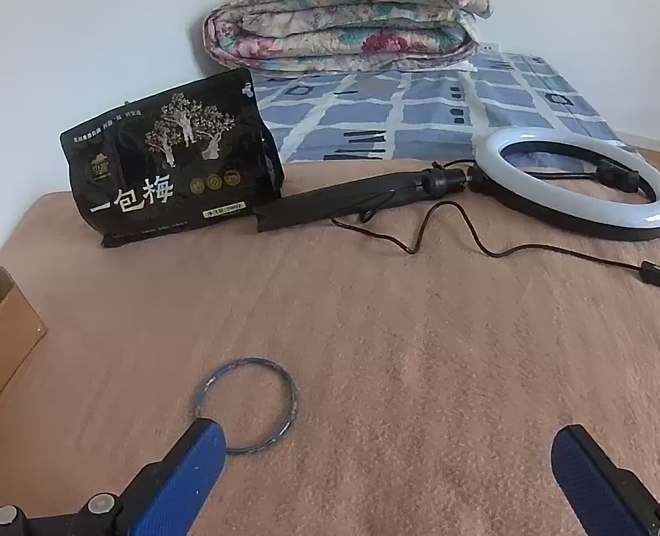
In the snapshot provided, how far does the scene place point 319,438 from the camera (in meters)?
0.209

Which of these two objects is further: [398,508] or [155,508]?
[398,508]

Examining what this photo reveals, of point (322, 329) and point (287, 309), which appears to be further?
point (287, 309)

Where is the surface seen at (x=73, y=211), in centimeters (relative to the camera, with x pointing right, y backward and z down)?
(-40.6, -52.2, -9.7)

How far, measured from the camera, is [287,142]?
0.593 meters

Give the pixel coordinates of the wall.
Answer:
(93, 22)

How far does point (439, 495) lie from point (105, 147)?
1.418 ft

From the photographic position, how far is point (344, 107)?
0.705 meters

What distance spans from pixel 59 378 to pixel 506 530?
35.0 centimetres

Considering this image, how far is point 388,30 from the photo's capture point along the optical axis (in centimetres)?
86.6

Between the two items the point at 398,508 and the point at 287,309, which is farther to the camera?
the point at 287,309

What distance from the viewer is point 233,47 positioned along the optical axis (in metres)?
0.937

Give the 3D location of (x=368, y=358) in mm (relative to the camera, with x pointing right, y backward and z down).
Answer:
(24, -248, 58)

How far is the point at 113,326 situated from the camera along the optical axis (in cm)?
31.3

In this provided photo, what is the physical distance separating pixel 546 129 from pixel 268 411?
0.496m

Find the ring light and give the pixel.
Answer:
[581, 183]

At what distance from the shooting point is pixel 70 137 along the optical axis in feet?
1.154

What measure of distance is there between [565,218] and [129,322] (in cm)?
40.1

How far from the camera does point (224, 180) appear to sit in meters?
0.379
